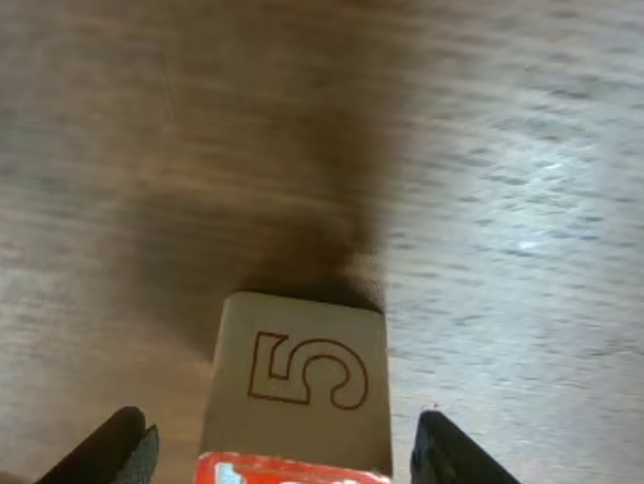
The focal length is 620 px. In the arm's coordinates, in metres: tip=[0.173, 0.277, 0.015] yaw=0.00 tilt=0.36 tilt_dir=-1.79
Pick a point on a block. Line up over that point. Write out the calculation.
Block: pixel (293, 471)
Spot straight below the gripper: (276, 437)
Error right in the image ≈ 0.003 m
Error up in the image ≈ -0.003 m
Image right, in the arm's axes = (cos(yaw), sin(yaw)) = (cos(0.00), sin(0.00)) = (1.000, 0.000)
Image up, in the arm's axes = (-sin(yaw), cos(yaw)) = (0.000, 1.000)
Move = error right × image right + error up × image up = 0.003 × (1.000, 0.000) + (-0.003) × (0.000, 1.000) = (0.003, -0.003) m
Target = tip + move = (0.173, 0.277) + (0.003, -0.003) = (0.176, 0.274) m
Distance to move = √(0.003² + (-0.003)²) = 0.004 m
Lined up to begin with (within 0.02 m)? 0.004 < 0.02, so yes
